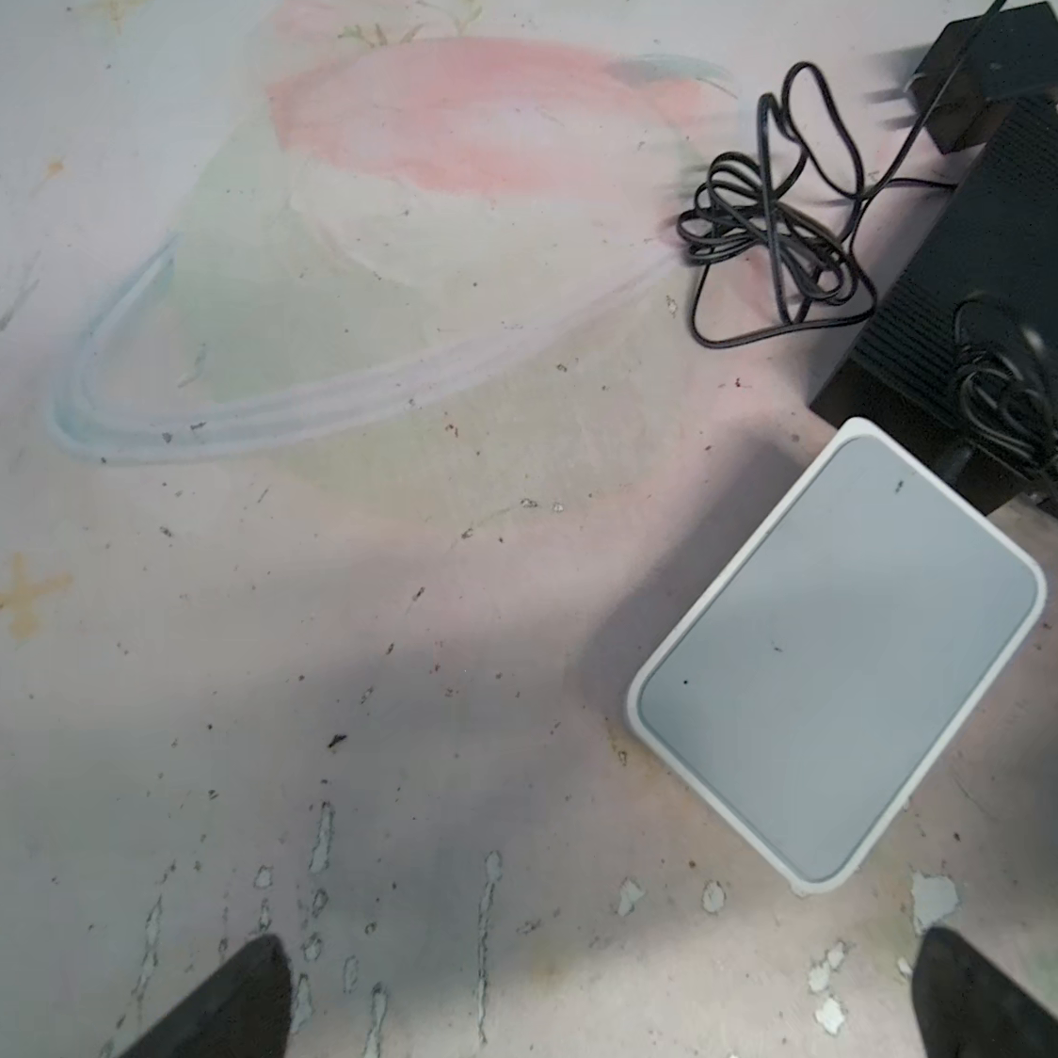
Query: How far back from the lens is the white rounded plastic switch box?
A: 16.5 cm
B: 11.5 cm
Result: A
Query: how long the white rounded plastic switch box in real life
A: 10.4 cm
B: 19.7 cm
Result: A
